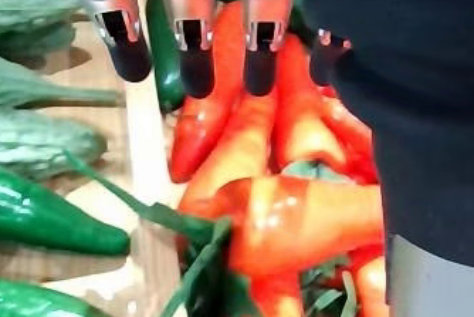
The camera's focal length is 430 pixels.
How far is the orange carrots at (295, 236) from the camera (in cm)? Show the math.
True span ≈ 3.9 cm
Edge pixels: (288, 177), (300, 269)
Span in pixels = √((300 − 288)² + (269 − 177)²) = 93 px
Distance = focal length × true span / span in pixels = 430 × 3.9 / 93 = 18.0 cm
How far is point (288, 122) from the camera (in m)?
0.250
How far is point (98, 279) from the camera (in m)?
0.221
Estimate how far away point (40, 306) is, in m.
0.183
